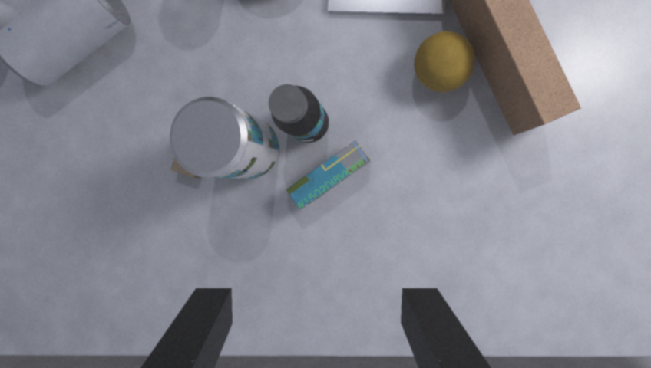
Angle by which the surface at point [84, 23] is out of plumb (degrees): 41 degrees
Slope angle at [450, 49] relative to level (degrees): 8 degrees
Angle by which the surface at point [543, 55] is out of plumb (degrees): 90 degrees
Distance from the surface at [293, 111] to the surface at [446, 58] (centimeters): 15.2 cm
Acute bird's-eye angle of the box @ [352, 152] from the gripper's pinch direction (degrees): 35 degrees
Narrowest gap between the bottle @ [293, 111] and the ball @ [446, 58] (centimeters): 9.6 cm
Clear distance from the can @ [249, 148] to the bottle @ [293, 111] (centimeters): 1.5 cm
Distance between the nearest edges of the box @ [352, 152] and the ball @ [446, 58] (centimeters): 8.4 cm
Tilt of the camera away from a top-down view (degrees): 7 degrees
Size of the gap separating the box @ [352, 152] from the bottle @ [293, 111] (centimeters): 2.6 cm
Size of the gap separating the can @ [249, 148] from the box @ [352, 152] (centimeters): 3.1 cm
